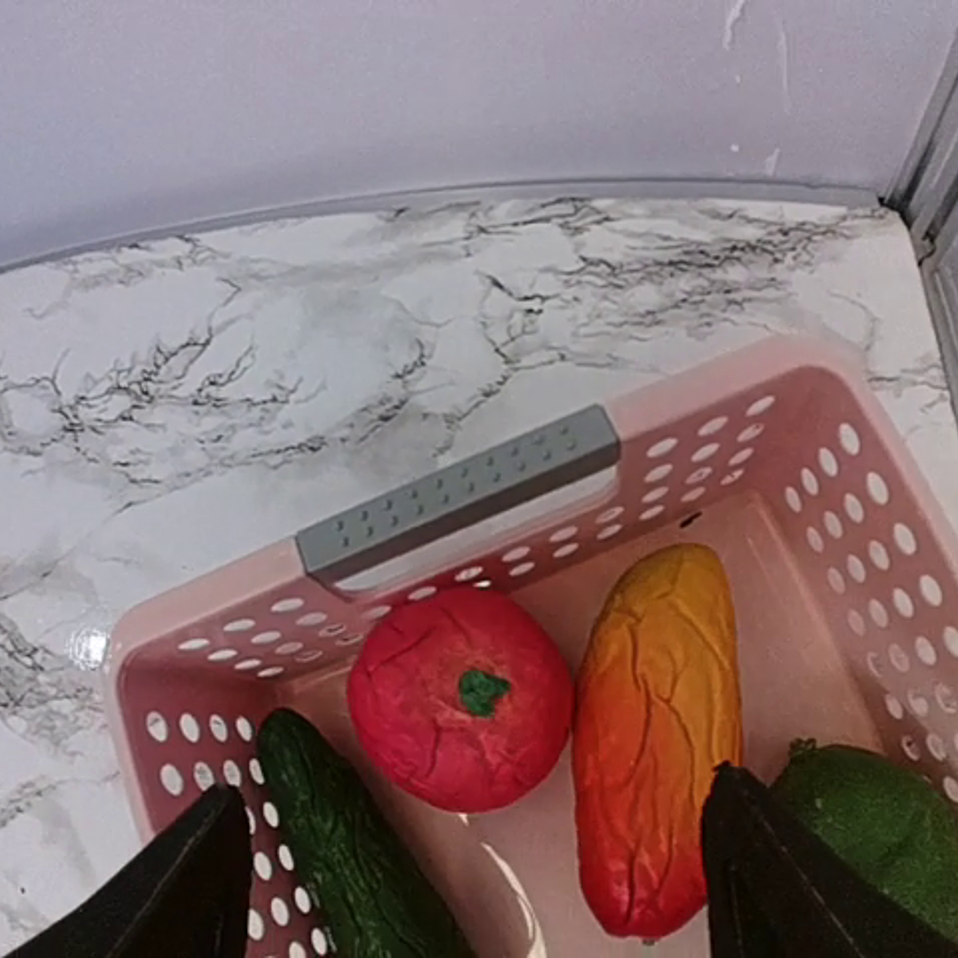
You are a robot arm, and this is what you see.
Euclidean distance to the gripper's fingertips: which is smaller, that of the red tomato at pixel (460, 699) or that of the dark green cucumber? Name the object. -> red tomato
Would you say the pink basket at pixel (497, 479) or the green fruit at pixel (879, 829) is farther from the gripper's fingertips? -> green fruit
